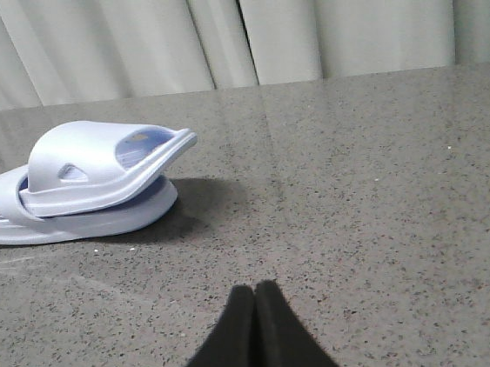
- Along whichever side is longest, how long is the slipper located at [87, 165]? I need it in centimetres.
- My estimate is 13.4 cm.
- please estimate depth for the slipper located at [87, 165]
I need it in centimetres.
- The depth is 32.2 cm.
